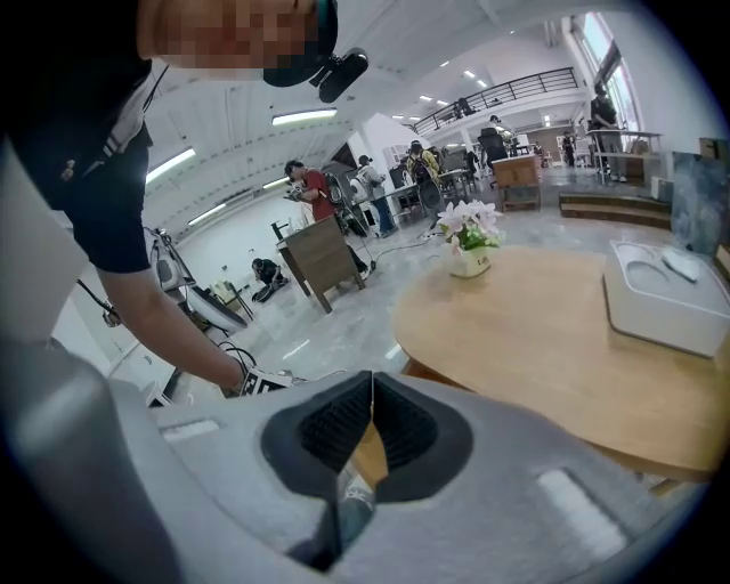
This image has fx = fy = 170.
Depth reading at point x=492, y=337?
roughly 0.26 metres
Which is nearer in depth, point x=503, y=179 or point x=273, y=275?
point x=503, y=179
depth from camera for point x=308, y=135
roughly 3.05 metres
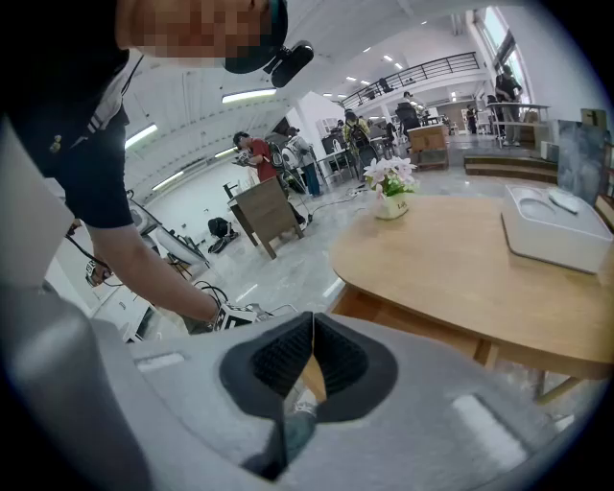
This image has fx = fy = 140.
Depth reading at point x=426, y=309?
roughly 0.18 metres
Which is nearer in depth, point x=264, y=192 or point x=421, y=239?
point x=421, y=239
depth from camera for point x=207, y=318
roughly 0.27 metres
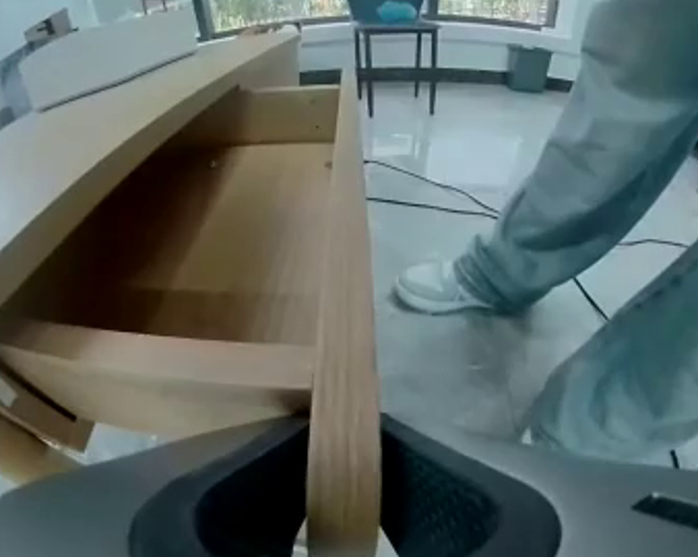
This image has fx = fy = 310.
Depth reading at point x=519, y=407?
roughly 0.45 metres
Which is nearer in depth, point x=601, y=267 or point x=612, y=401?
point x=612, y=401
depth from camera for point x=244, y=73
roughly 0.25 metres
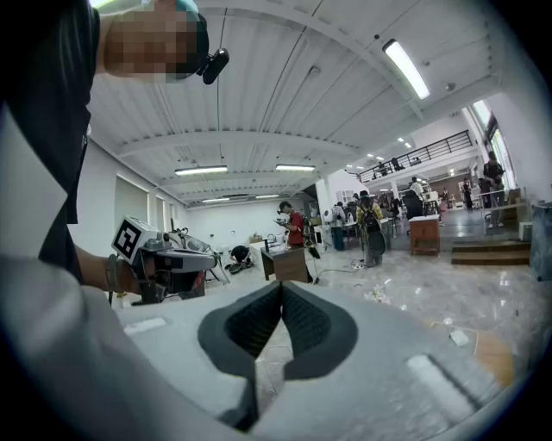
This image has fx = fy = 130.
Depth reading at point x=330, y=146?
roughly 2.83 metres
Which is nearer in depth, point x=317, y=263 or point x=218, y=133?
point x=218, y=133
depth from camera for point x=260, y=223
roughly 5.41 metres
